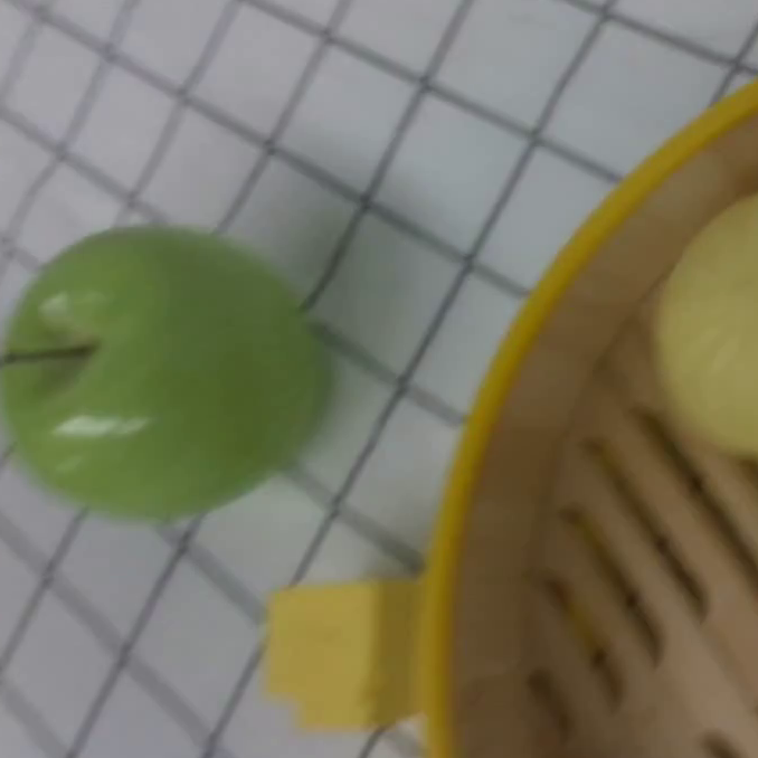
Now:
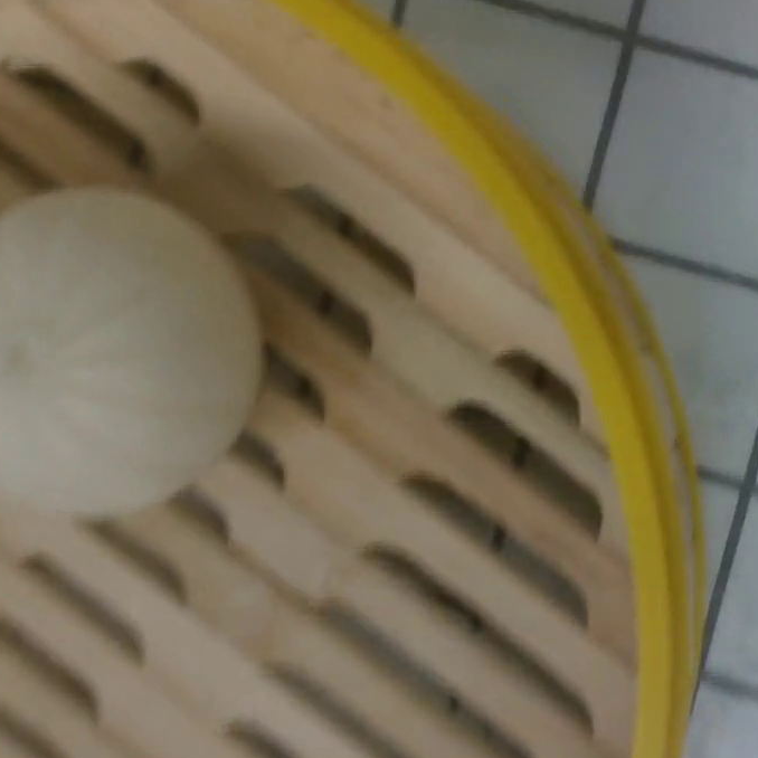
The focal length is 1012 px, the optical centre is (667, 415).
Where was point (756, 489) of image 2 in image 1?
out of view
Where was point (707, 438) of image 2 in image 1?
out of view
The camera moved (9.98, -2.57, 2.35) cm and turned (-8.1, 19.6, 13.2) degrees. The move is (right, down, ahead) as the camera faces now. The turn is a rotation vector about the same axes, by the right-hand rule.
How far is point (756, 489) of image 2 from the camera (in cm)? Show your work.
Same point in image 1: out of view, so can't triangulate
Depth ≈ 22.1 cm
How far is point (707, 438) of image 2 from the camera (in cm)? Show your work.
Same point in image 1: out of view, so can't triangulate
Depth ≈ 22.1 cm
